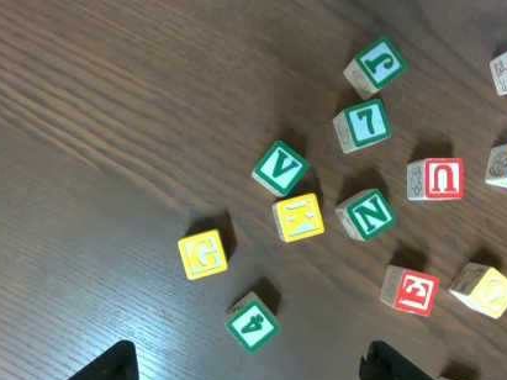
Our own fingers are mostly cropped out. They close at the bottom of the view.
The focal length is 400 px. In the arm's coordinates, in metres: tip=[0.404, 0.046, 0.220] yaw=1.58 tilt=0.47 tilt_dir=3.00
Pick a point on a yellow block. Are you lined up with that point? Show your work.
Yellow block: at (201, 251)
Spot straight below the gripper: (224, 270)
Gap right in the image: about -0.017 m
Gap up in the image: about 0.014 m
Image right, in the arm's axes = (cos(yaw), sin(yaw)) = (cos(1.58), sin(1.58)) = (-0.009, 1.000)
Image up, in the arm's axes = (-sin(yaw), cos(yaw)) = (-1.000, -0.009)
Move = gap right * image right + gap up * image up = -0.017 * (-0.009, 1.000) + 0.014 * (-1.000, -0.009) = (-0.014, -0.017) m
Goal = tip + move = (0.404, 0.046) + (-0.014, -0.017) = (0.390, 0.029) m
Length of the move = sqrt((-0.014)^2 + (-0.017)^2) = 0.022 m
Lined up (within 0.02 m)? 0.022 >= 0.02, so no
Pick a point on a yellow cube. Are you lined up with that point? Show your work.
Yellow cube: at (297, 214)
Spot straight below the gripper: (224, 270)
Gap right in the image: about 0.052 m
Gap up in the image: about 0.042 m
Image right, in the arm's axes = (cos(yaw), sin(yaw)) = (cos(1.58), sin(1.58)) = (-0.009, 1.000)
Image up, in the arm's axes = (-sin(yaw), cos(yaw)) = (-1.000, -0.009)
Move = gap right * image right + gap up * image up = 0.052 * (-0.009, 1.000) + 0.042 * (-1.000, -0.009) = (-0.042, 0.052) m
Goal = tip + move = (0.404, 0.046) + (-0.042, 0.052) = (0.362, 0.098) m
Length of the move = sqrt((-0.042)^2 + 0.052^2) = 0.067 m
Lined up (within 0.02 m)? 0.067 >= 0.02, so no
